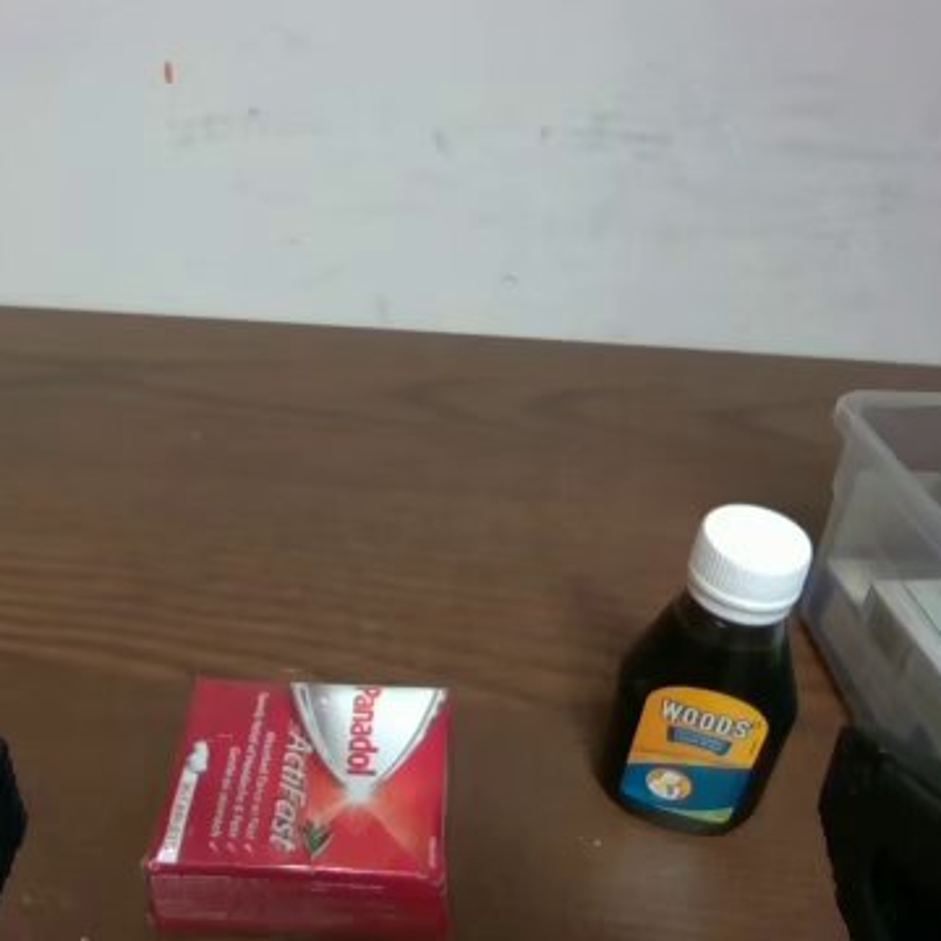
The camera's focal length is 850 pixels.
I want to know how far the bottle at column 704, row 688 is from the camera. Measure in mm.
246 mm
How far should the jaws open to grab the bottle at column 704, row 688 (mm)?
47 mm
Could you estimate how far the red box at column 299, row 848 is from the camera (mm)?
238 mm
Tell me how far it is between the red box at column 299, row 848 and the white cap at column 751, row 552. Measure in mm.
149 mm
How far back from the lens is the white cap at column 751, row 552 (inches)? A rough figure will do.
9 in
